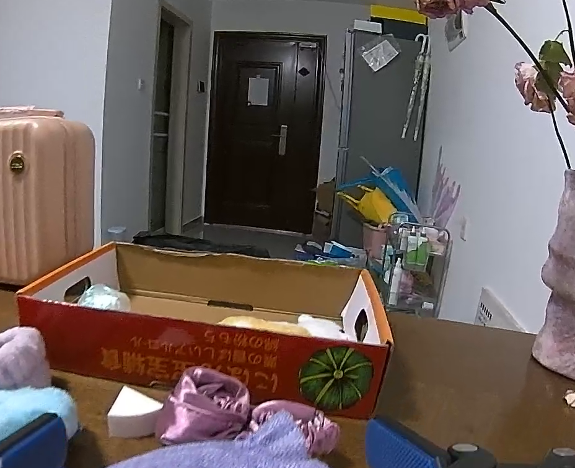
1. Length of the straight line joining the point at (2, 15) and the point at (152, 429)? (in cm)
340.1 centimetres or so.
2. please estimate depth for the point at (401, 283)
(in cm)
I'd estimate 206.7 centimetres.
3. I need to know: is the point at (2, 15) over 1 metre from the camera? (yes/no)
yes
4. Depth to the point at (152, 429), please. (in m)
Close to 0.301 metres.
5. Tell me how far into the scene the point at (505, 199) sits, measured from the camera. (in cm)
Depth: 138.3 centimetres.
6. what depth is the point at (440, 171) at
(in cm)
Approximately 237.3 centimetres.
